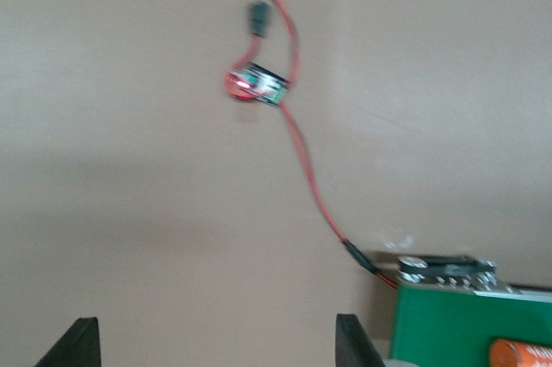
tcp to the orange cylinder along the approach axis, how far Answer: ~9.2in.
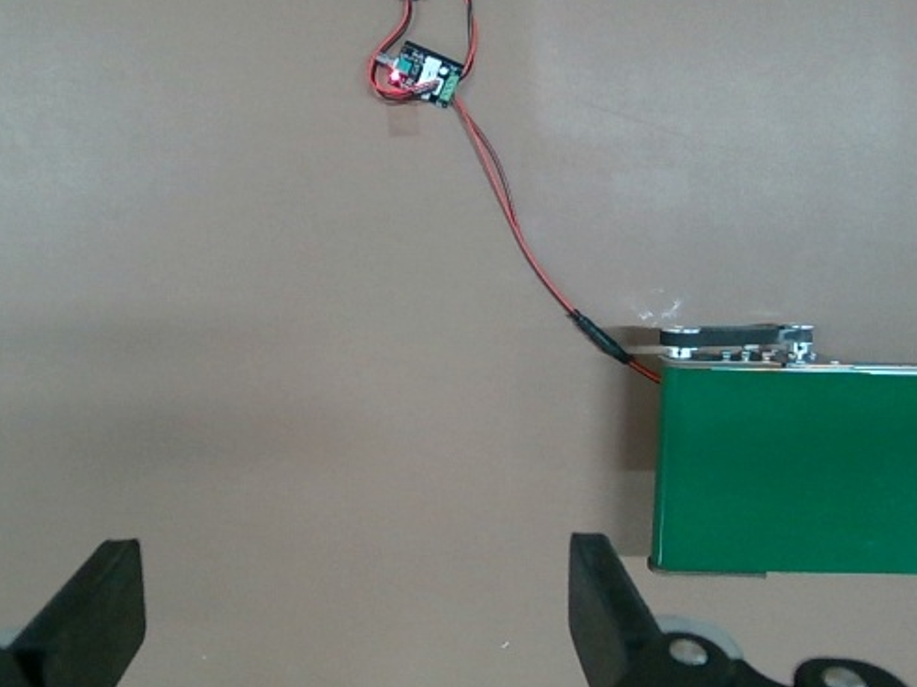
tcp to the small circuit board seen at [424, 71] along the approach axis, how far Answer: ~15.6in.
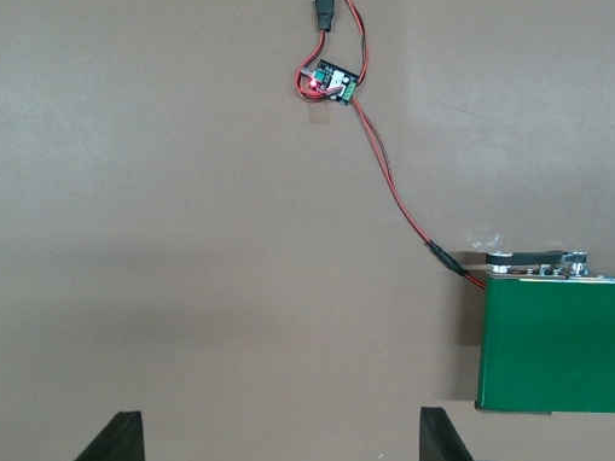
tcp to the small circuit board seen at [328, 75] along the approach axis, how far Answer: ~15.0in.
